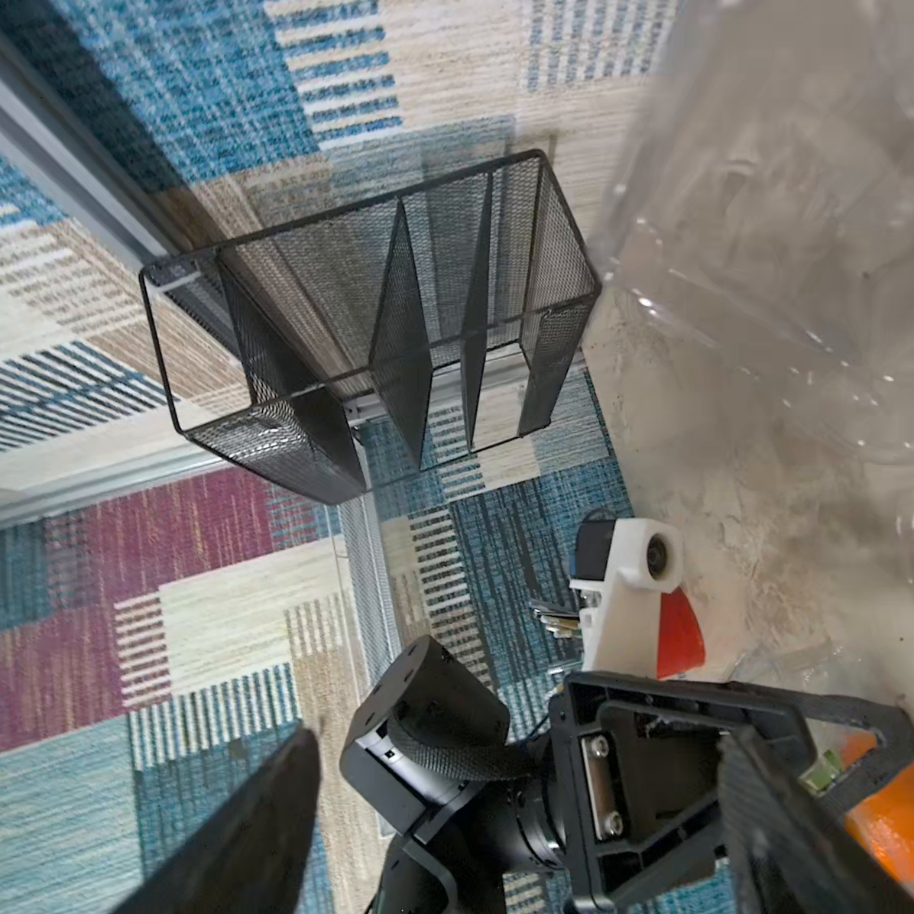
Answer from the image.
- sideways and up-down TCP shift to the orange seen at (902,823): Right by 200 mm, down by 194 mm
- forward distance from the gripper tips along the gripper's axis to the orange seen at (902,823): 100 mm
